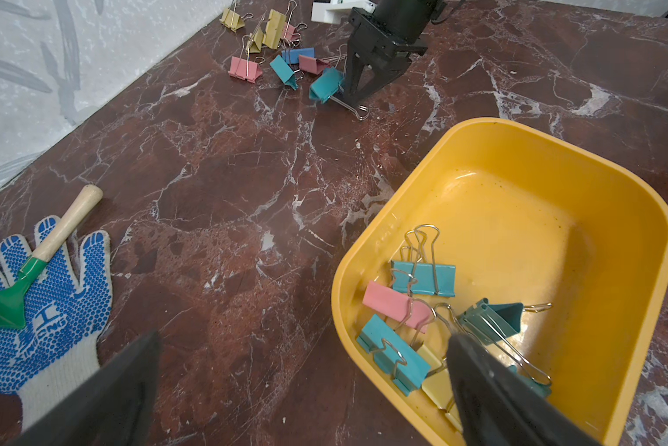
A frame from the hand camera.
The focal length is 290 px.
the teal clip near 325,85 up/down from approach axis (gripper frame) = 19 millimeters up
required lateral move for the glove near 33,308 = Left
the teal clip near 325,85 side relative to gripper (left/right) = Right
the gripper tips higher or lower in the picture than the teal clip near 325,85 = Lower
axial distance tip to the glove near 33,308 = 145 millimeters
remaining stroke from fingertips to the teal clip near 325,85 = 345 millimeters
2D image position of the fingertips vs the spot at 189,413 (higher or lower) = Higher
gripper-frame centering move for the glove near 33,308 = 265 millimeters left / 148 millimeters down
